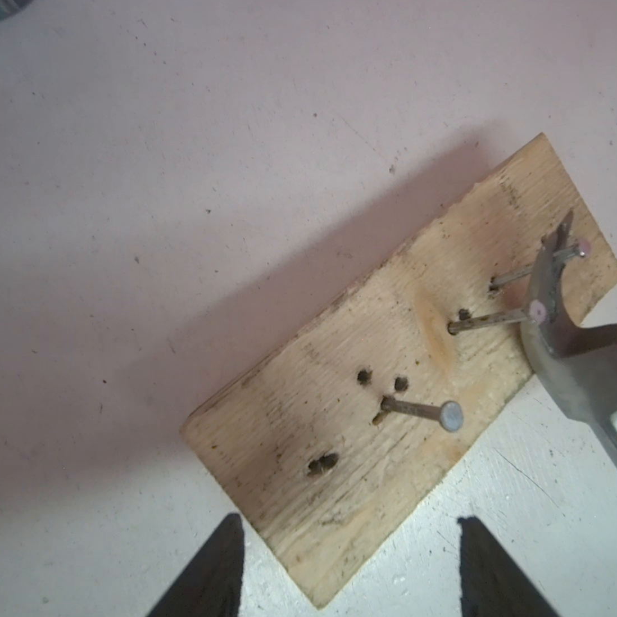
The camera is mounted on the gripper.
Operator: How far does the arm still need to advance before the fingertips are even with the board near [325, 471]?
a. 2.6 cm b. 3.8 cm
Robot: b.
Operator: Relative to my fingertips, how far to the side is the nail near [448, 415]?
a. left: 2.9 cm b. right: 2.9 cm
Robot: b.
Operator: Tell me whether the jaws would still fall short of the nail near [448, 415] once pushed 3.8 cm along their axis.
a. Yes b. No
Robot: b.
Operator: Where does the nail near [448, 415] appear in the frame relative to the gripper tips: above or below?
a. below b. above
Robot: b.
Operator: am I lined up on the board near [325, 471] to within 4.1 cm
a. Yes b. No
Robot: a.
